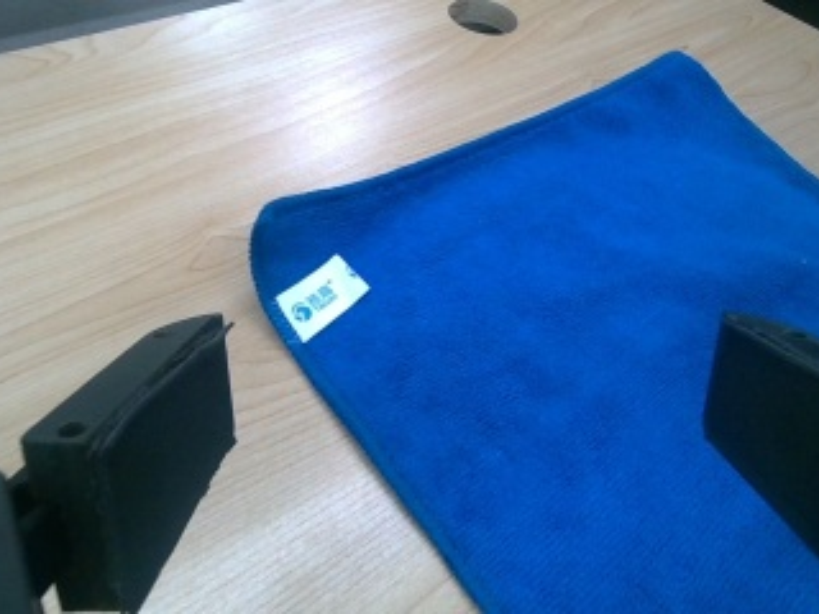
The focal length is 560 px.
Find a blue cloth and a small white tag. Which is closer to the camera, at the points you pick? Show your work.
Blue cloth: at (556, 249), depth ≈ 25.5 cm
Small white tag: at (318, 300), depth ≈ 22.1 cm
Depths: 22.1 < 25.5
Closer to the camera: small white tag
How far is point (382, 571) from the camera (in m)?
0.17
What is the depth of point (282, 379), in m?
0.20
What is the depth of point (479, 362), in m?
0.21
